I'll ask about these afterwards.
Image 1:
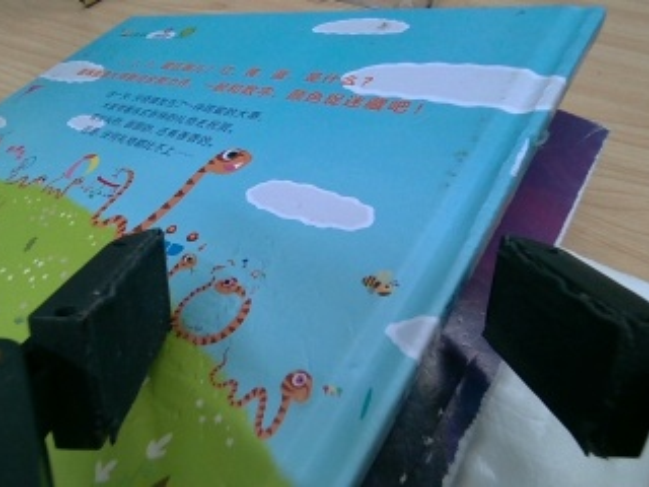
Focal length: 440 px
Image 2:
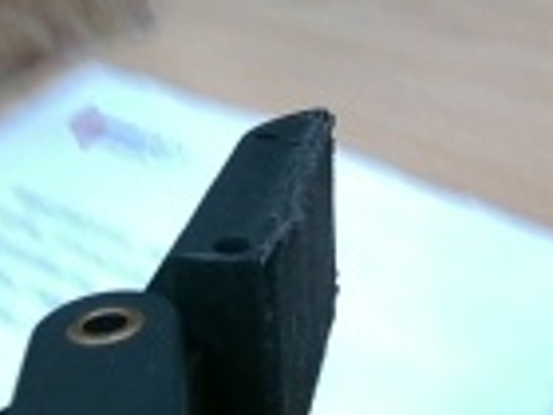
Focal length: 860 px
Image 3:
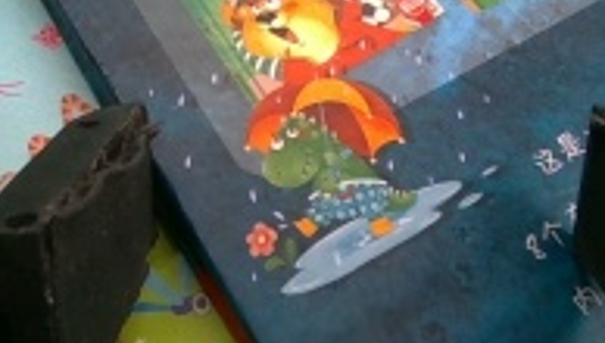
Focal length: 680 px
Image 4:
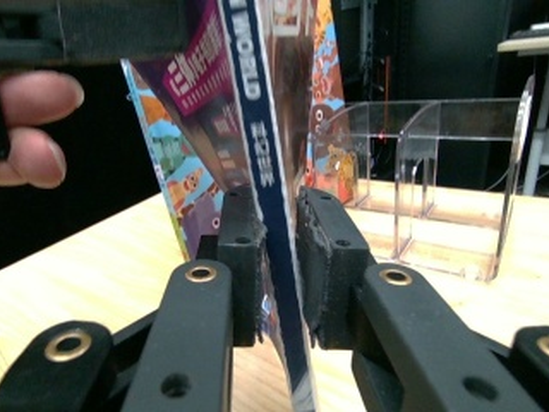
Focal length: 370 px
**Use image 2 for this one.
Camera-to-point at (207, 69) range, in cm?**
30.8 centimeters

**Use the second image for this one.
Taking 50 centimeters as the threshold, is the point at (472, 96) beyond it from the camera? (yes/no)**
no

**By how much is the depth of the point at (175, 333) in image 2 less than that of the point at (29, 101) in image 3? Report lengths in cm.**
4.1 centimeters

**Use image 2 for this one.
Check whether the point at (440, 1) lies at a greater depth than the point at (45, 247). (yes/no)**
yes

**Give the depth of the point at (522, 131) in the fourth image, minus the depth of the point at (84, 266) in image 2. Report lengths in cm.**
11.3 centimeters

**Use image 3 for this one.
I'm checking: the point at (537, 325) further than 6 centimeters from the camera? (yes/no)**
yes

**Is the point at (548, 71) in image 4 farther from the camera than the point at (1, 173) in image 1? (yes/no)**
yes

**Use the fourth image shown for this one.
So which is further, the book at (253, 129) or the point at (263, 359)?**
the point at (263, 359)

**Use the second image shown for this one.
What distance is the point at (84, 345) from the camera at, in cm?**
7.1 centimeters

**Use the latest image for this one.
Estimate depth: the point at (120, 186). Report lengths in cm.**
131.1 centimeters

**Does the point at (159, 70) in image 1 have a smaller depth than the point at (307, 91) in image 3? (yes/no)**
no

